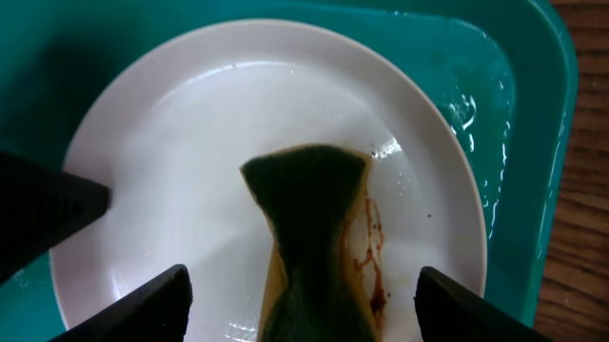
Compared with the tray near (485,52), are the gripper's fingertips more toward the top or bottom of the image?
Bottom
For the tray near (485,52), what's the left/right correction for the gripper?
Right 80 mm
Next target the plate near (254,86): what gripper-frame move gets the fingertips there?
Left 23 mm, up 46 mm and forward 80 mm
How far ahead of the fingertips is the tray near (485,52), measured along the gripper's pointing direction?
72 mm
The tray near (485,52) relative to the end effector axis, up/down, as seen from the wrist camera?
Up 62 mm
